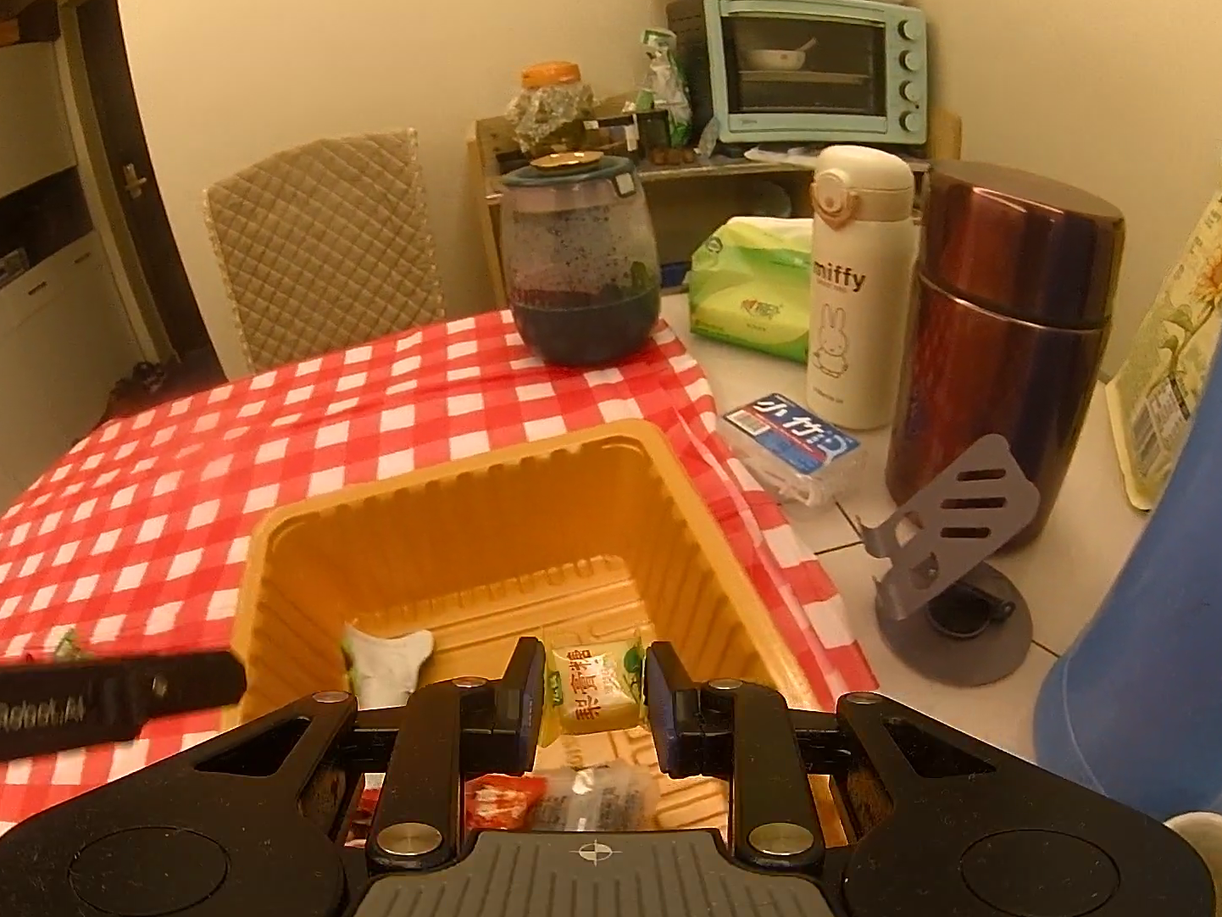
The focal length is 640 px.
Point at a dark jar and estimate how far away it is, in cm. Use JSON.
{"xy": [580, 275], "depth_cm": 44.8}
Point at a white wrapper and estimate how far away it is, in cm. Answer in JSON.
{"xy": [384, 664], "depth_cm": 26.8}
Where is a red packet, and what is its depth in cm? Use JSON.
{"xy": [499, 800], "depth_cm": 21.7}
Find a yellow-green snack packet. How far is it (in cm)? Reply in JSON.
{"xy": [591, 694], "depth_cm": 13.1}
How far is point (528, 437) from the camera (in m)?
0.437
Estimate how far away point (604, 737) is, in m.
0.256
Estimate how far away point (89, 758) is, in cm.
25.5
